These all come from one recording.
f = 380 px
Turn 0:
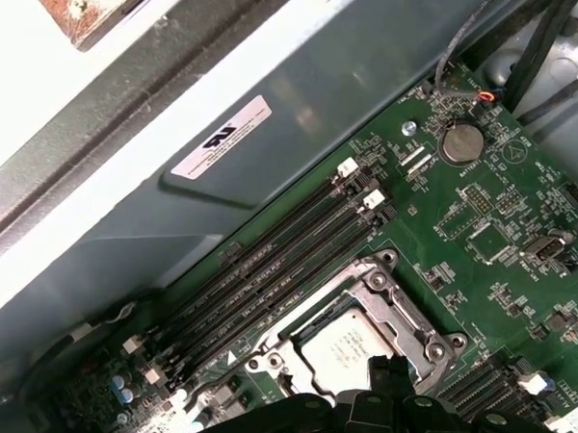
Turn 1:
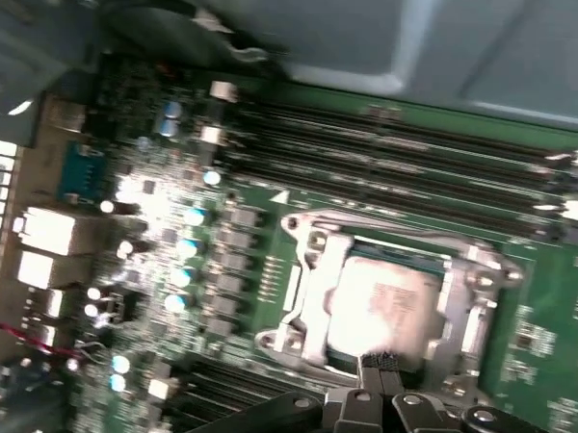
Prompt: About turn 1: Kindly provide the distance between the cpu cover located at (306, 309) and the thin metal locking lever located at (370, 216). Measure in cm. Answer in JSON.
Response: {"result_cm": 4.9}

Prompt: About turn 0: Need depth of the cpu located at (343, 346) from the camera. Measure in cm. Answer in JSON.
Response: {"result_cm": 19.2}

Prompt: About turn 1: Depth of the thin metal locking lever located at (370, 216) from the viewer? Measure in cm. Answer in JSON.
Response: {"result_cm": 16.5}

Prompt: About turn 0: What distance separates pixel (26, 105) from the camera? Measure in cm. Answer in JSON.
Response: {"result_cm": 25.4}

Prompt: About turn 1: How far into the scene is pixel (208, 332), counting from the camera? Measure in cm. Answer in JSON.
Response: {"result_cm": 18.0}

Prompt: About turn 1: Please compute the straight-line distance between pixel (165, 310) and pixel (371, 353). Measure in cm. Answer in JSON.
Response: {"result_cm": 9.9}

